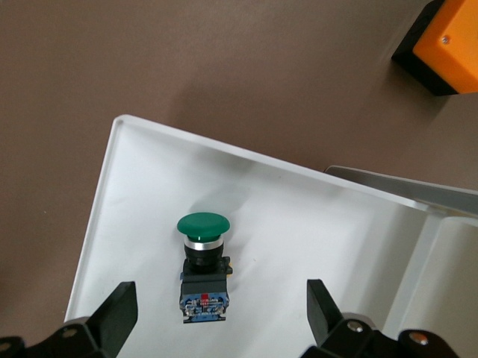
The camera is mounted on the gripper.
Q1. Determine if the end effector, advanced 20 millimetres along its pointing direction, would still be short of the green button.
A1. Yes.

Q2. Tell me which way, left or right, the TCP should go for the green button. Reply in plain English.
A2. Looks like left.

